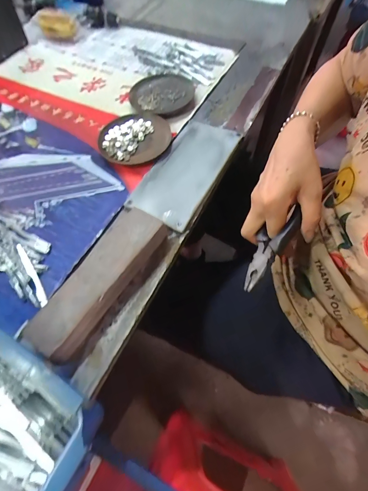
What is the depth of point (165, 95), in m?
0.453
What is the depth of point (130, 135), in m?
0.402
